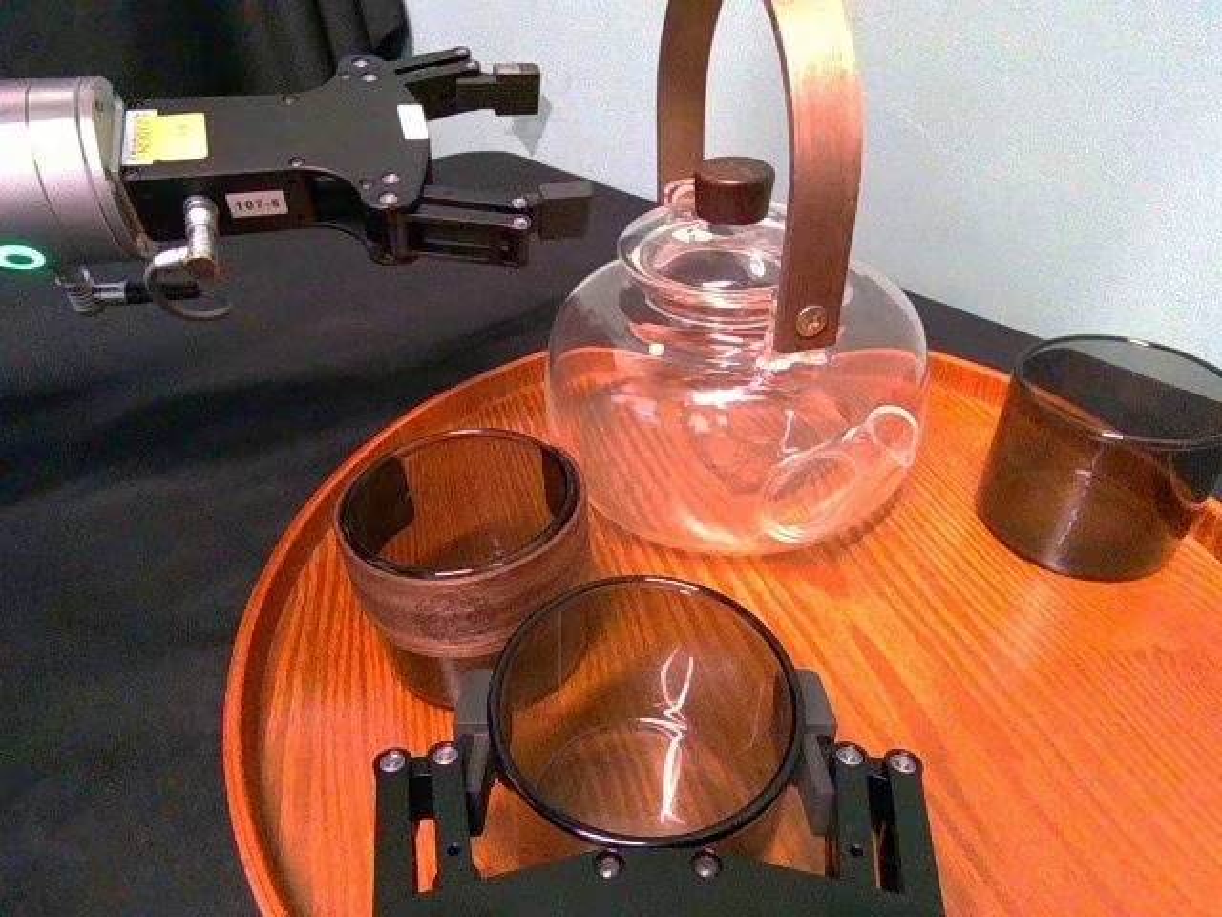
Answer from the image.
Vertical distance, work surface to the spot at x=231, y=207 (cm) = 12.1
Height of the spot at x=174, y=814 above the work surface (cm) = 0.0
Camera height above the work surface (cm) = 19.5
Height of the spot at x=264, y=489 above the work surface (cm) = 0.0
